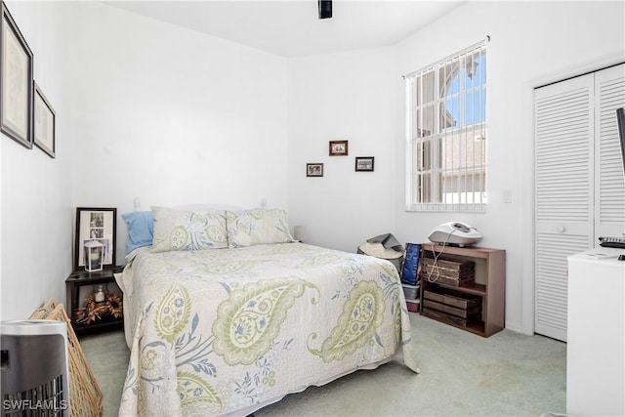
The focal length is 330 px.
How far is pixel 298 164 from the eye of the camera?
425 cm

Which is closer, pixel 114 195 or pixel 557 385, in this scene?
pixel 557 385

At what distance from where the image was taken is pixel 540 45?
8.29ft

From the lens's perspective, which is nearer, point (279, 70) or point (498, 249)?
point (498, 249)

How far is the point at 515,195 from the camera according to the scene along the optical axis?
271cm

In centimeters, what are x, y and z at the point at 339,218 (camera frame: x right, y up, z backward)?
(33, -12, -411)

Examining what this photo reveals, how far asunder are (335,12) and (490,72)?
1.55 metres

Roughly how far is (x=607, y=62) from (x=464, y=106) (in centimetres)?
112

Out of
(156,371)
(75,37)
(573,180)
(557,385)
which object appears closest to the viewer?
(156,371)

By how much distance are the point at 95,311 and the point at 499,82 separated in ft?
12.6

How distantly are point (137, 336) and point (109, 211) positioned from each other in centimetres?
208

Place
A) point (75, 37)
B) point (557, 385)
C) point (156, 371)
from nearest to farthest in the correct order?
point (156, 371) → point (557, 385) → point (75, 37)

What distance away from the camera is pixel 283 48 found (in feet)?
13.1

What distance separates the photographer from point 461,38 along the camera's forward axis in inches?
123

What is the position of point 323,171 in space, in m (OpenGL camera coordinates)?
(0.14, 0.46, -4.14)

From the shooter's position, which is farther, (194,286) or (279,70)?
(279,70)

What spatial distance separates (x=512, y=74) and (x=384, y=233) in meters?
1.98

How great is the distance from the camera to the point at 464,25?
121 inches

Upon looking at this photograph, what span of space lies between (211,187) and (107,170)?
99 centimetres

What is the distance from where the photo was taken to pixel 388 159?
3881mm

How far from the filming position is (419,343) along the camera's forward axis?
2.48 meters

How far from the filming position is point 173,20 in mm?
3406

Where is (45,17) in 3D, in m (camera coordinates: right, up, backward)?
(-1.68, 1.20, -2.09)
